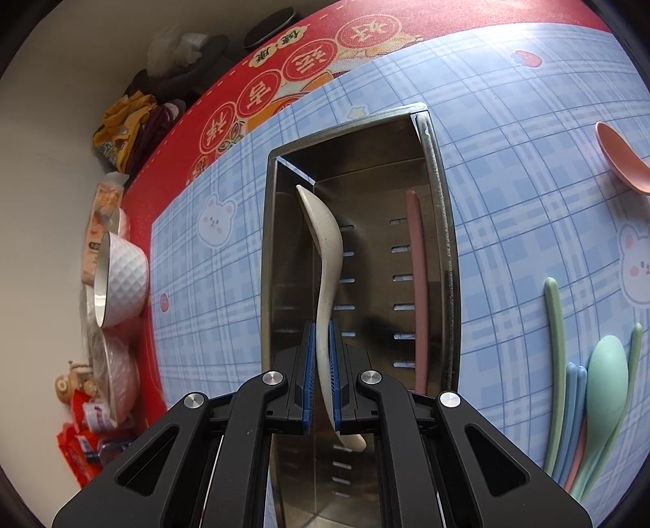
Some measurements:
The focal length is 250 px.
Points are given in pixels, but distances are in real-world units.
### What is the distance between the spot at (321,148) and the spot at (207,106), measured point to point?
30.7 cm

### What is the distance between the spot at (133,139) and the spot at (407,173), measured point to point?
71.1 cm

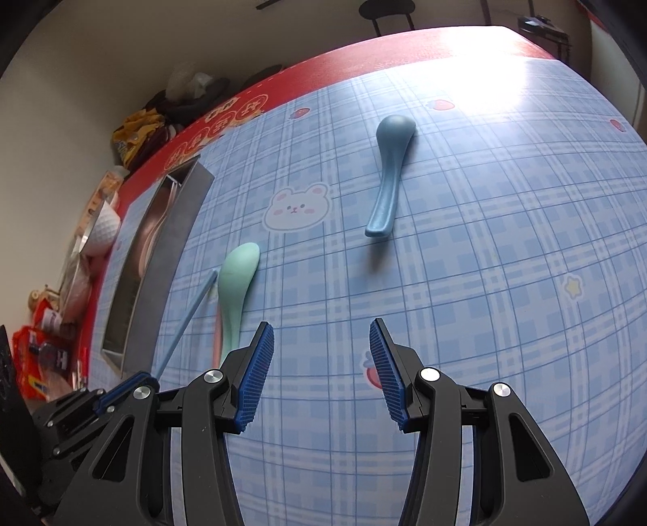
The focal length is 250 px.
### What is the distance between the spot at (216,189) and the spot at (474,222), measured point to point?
28.6 cm

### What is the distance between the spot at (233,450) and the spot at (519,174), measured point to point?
30.9 cm

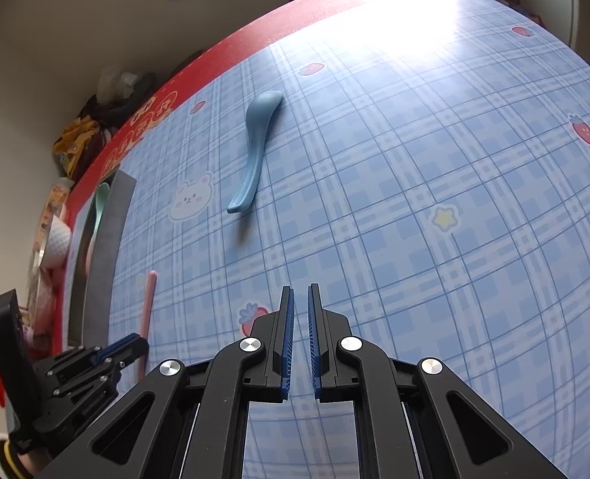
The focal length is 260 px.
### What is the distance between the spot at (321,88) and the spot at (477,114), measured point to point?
14.2 cm

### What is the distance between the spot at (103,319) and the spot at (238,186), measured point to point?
25.2 cm

